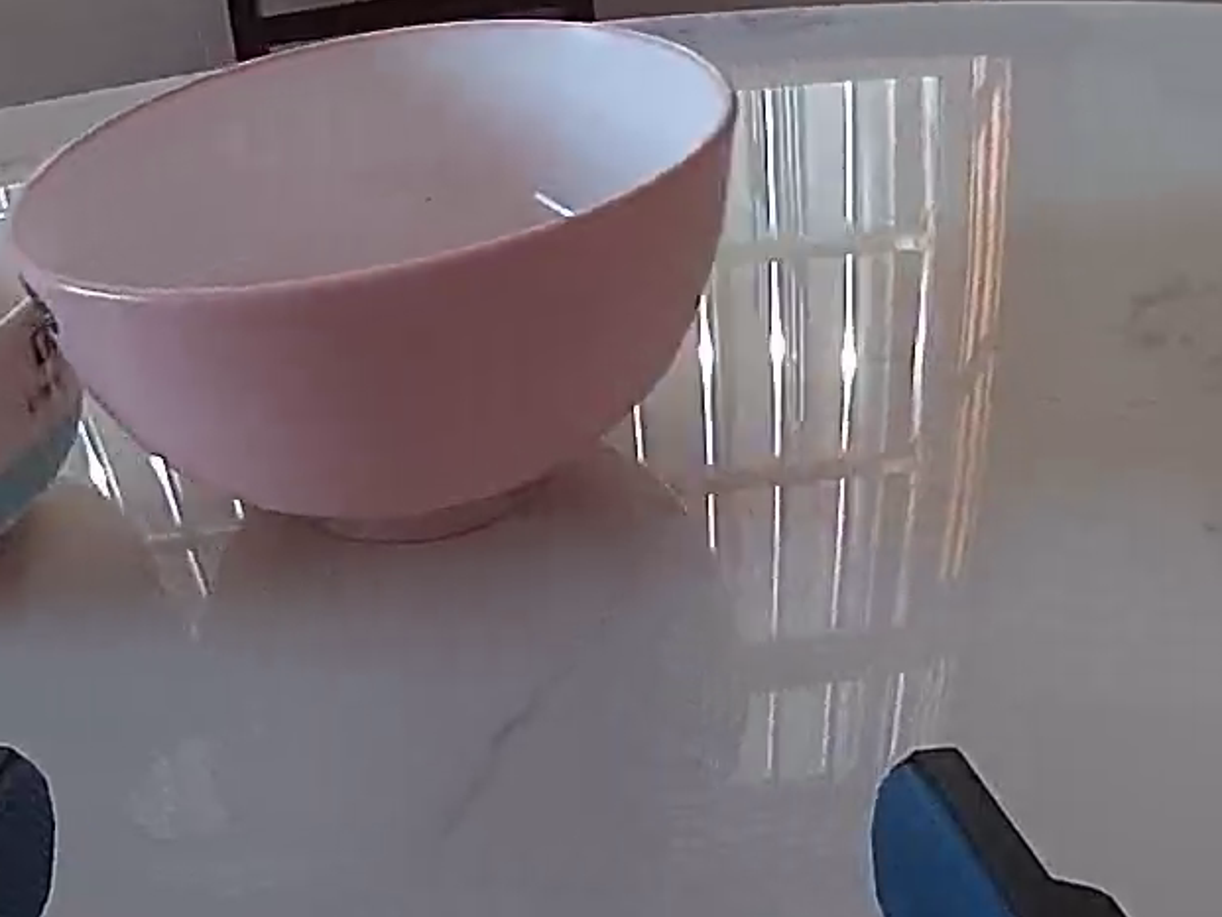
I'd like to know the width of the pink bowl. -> around 4.7 inches
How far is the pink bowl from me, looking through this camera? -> around 7.2 inches
